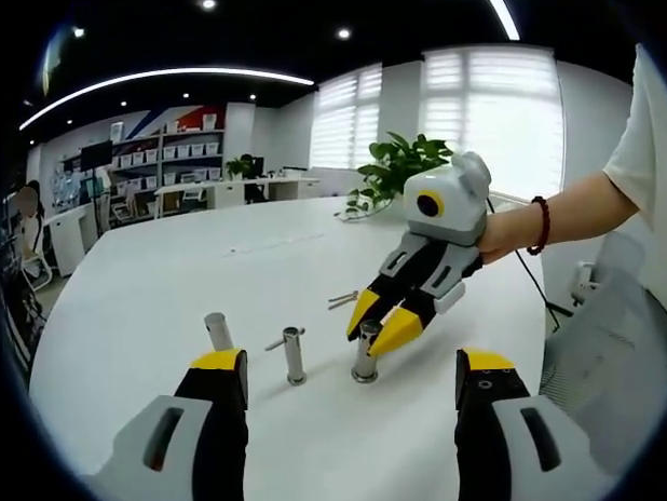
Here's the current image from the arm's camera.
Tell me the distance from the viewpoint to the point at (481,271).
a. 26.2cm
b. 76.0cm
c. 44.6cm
c
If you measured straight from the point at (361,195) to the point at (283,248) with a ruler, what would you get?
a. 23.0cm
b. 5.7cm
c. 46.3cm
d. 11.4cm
c
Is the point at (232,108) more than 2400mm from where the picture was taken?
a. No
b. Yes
b
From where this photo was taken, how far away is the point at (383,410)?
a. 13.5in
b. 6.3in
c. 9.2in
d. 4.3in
b
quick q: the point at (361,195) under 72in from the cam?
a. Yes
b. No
a
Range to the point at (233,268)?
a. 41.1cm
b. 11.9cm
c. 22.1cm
a
